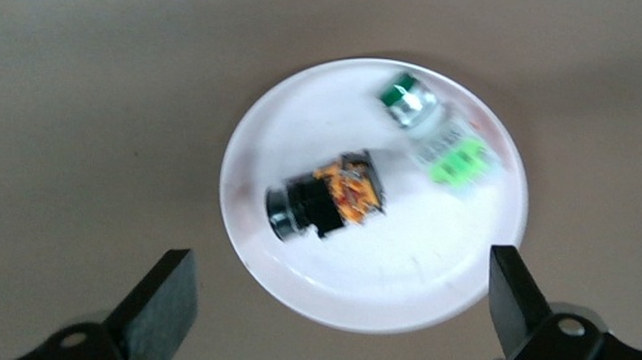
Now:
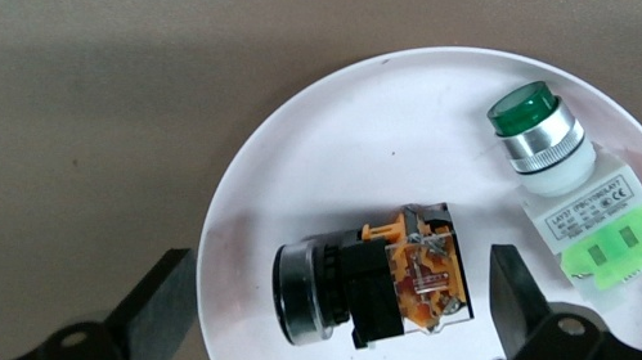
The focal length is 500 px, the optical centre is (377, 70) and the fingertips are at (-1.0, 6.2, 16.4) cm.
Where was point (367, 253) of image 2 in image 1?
[316, 186]
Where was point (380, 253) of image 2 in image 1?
[323, 184]
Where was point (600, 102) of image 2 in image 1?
[440, 79]
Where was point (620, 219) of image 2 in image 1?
[457, 147]
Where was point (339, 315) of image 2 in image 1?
[306, 221]
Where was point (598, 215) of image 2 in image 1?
[444, 146]
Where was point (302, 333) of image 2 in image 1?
[288, 234]
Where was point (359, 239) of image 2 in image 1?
[312, 177]
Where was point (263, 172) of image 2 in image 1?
[252, 143]
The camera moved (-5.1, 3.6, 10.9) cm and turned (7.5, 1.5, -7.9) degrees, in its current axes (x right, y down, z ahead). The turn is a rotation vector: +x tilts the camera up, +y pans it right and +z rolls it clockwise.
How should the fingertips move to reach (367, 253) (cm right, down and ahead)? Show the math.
In image 1: (316, 186)
Lens distortion: small
Corrected for the turn = (316, 186) rotated by (-7.5, -1.5, 7.9) degrees = (279, 247)
Shift in x = 279 - 367 = -88 px
Pixels from centre = 279 - 377 = -98 px
Depth = (focal length · move right - pixels from centre · move ahead) / shift = (500 · (-5.1) - (-98) · 10.9) / (-88) = (-2550 - (-1068.2)) / (-88) = -1481.8 / (-88) = 16.8 cm
Right of the camera = (x - centre x) · depth / focal length = (367 - 377) · 16.8 / 500 = -0.3 cm
Down from the camera = (y - centre y) · depth / focal length = (253 - 70) · 16.8 / 500 = 6.1 cm
Offset = (right, down, depth) - fingertips = (-0.3, 6.1, 16.8) - (-1.0, 6.2, 16.4) = (0.7, -0.1, 0.4) cm
Between the fingers? yes
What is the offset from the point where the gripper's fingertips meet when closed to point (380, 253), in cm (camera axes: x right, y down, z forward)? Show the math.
In image 1: (323, 184)
Lens distortion: small
Corrected for the turn = (323, 184) rotated by (-7.5, -1.5, 7.9) degrees = (287, 246)
Shift in x = 287 - 380 = -93 px
Pixels from centre = 287 - 377 = -90 px
Depth = (focal length · move right - pixels from centre · move ahead) / shift = (500 · (-5.1) - (-90) · 10.9) / (-93) = (-2550 - (-981)) / (-93) = -1569 / (-93) = 16.9 cm
Right of the camera = (x - centre x) · depth / focal length = (380 - 377) · 16.9 / 500 = 0.1 cm
Down from the camera = (y - centre y) · depth / focal length = (253 - 70) · 16.9 / 500 = 6.2 cm
Offset = (right, down, depth) - fingertips = (0.1, 6.2, 16.9) - (-1.0, 6.2, 16.4) = (1.1, 0.0, 0.5) cm
Between the fingers? yes
